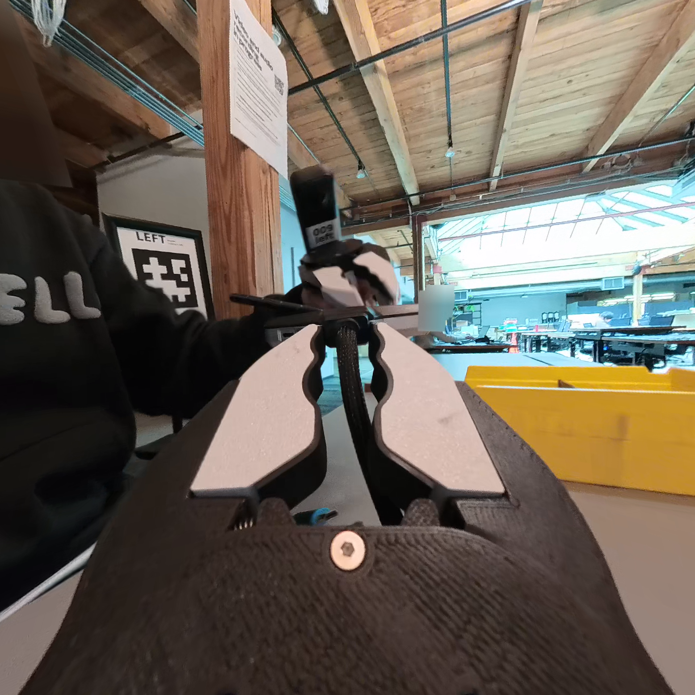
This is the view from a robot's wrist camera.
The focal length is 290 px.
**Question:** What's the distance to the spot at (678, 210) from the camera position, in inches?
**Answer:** around 177.3 in

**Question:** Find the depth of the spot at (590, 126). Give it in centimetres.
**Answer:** around 373.0 cm

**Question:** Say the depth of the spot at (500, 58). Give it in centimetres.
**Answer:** around 277.2 cm

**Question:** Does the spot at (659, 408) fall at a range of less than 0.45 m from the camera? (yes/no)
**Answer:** yes

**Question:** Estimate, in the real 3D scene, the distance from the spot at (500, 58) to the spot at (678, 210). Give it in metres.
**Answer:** around 4.089 m

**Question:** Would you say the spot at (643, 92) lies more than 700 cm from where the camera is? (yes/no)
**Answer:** no

